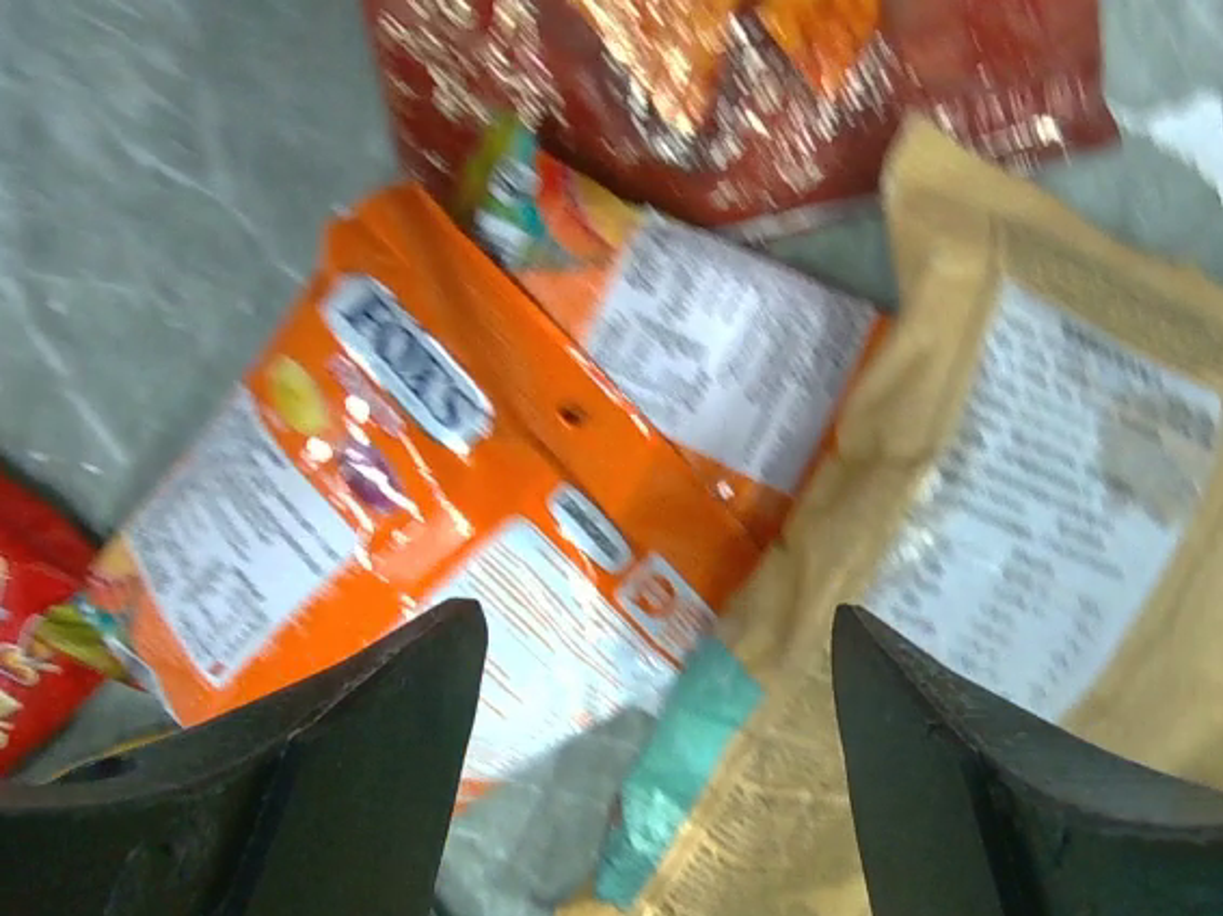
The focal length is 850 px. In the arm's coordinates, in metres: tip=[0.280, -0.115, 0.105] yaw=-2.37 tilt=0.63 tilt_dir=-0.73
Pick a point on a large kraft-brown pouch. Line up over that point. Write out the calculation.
Large kraft-brown pouch: at (1206, 422)
Where the gripper would land: (710, 547)
Error right in the image ≈ 0.107 m
Error up in the image ≈ 0.031 m
Image right, in the arm's axes = (cos(yaw), sin(yaw)) = (cos(-2.37), sin(-2.37)) = (-0.717, -0.697)
Image up, in the arm's axes = (-sin(yaw), cos(yaw)) = (0.697, -0.717)
Move = error right × image right + error up × image up = 0.107 × (-0.717, -0.697) + 0.031 × (0.697, -0.717) = (-0.055, -0.097) m
Target = tip + move = (0.280, -0.115) + (-0.055, -0.097) = (0.225, -0.212) m
Distance to move = √((-0.055)² + (-0.097)²) = 0.112 m
Lined up to begin with (within 0.02 m)? 0.112 ≥ 0.02, so no
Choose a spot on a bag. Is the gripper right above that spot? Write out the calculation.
Bag: at (722, 113)
Where the gripper would land: (710, 547)
Error right in the image ≈ 0.002 m
Error up in the image ≈ 0.101 m
Image right, in the arm's axes = (cos(yaw), sin(yaw)) = (cos(-2.37), sin(-2.37)) = (-0.717, -0.697)
Image up, in the arm's axes = (-sin(yaw), cos(yaw)) = (0.697, -0.717)
Move = error right × image right + error up × image up = 0.002 × (-0.717, -0.697) + 0.101 × (0.697, -0.717) = (0.069, -0.074) m
Target = tip + move = (0.280, -0.115) + (0.069, -0.074) = (0.349, -0.189) m
Distance to move = √(0.069² + (-0.074)²) = 0.101 m
Lined up (within 0.02 m)? 0.101 ≥ 0.02, so no
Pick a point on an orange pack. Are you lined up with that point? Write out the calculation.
Orange pack: at (420, 448)
Where the gripper would land: (710, 547)
Error right in the image ≈ -0.064 m
Error up in the image ≈ 0.026 m
Image right, in the arm's axes = (cos(yaw), sin(yaw)) = (cos(-2.37), sin(-2.37)) = (-0.717, -0.697)
Image up, in the arm's axes = (-sin(yaw), cos(yaw)) = (0.697, -0.717)
Move = error right × image right + error up × image up = -0.064 × (-0.717, -0.697) + 0.026 × (0.697, -0.717) = (0.064, 0.026) m
Target = tip + move = (0.280, -0.115) + (0.064, 0.026) = (0.344, -0.089) m
Distance to move = √(0.064² + 0.026²) = 0.069 m
Lined up (within 0.02 m)? 0.069 ≥ 0.02, so no
